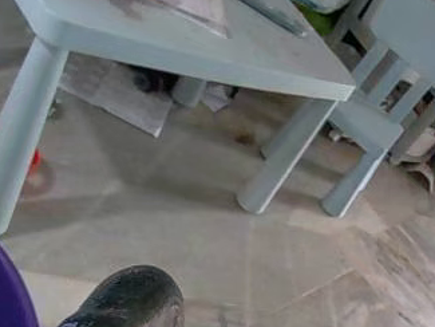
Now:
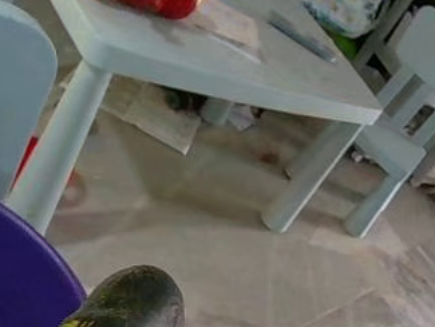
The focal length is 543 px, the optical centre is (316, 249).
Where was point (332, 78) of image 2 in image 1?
[303, 53]
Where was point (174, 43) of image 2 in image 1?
[134, 18]
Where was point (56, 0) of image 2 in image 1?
out of view
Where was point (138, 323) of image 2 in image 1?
on the gripper
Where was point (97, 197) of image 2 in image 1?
[65, 183]
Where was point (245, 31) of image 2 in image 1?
[210, 6]
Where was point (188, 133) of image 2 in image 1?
[159, 115]
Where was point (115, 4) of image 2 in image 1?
out of view
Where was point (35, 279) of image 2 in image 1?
out of view
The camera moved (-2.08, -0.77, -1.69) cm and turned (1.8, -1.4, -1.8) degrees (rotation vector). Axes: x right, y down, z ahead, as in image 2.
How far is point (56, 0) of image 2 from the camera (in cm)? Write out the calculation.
In image 1: out of view, so can't triangulate
Estimated depth ≈ 79.0 cm
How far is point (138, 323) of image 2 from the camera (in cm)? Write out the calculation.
In image 1: it moves with the camera, so can't triangulate
Estimated depth ≈ 7.6 cm
